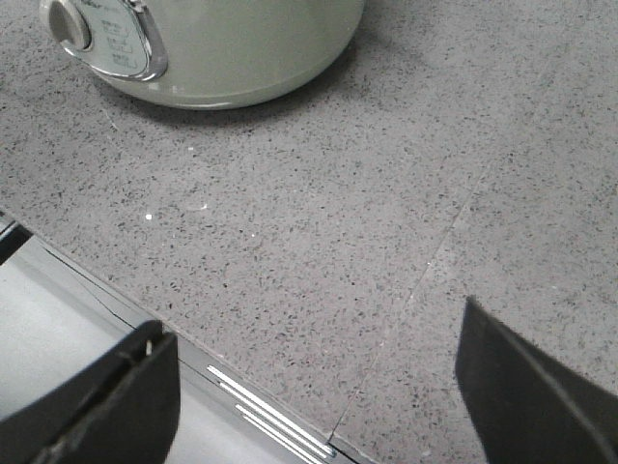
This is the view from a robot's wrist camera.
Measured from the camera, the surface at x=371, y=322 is 29.1 cm away.
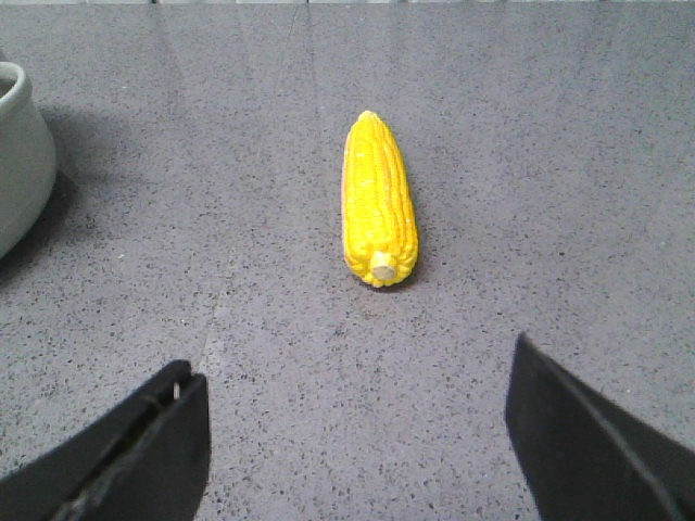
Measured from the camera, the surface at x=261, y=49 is 60.1 cm away.
